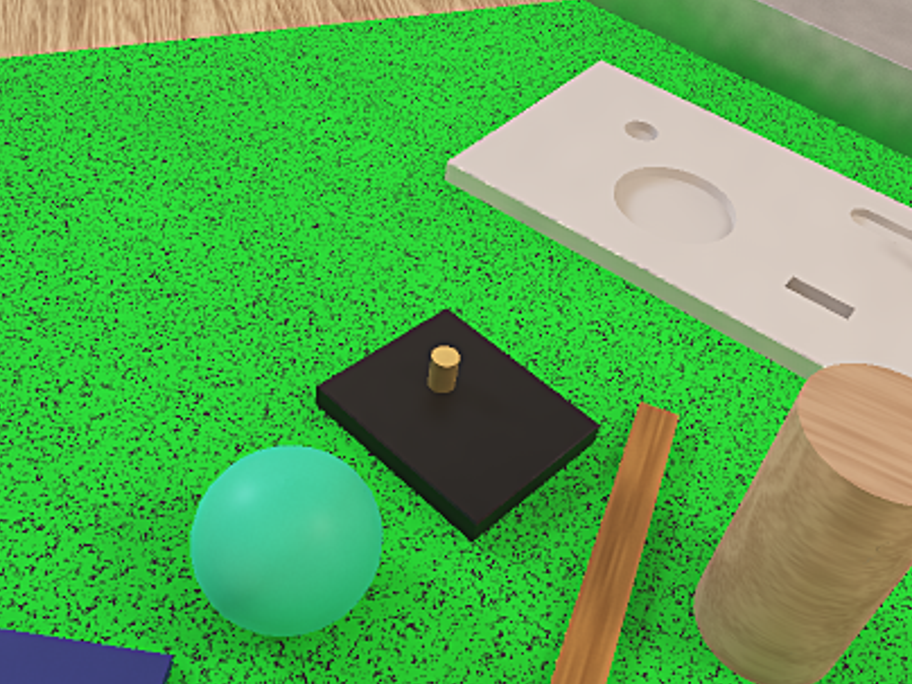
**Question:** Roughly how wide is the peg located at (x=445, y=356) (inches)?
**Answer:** 0.3 in

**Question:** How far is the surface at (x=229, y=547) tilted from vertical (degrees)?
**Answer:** 40°

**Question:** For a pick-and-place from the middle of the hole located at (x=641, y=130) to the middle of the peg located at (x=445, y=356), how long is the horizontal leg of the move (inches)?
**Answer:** 6.6 in

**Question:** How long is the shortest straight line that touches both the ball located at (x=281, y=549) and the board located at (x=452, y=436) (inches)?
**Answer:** 1.0 in

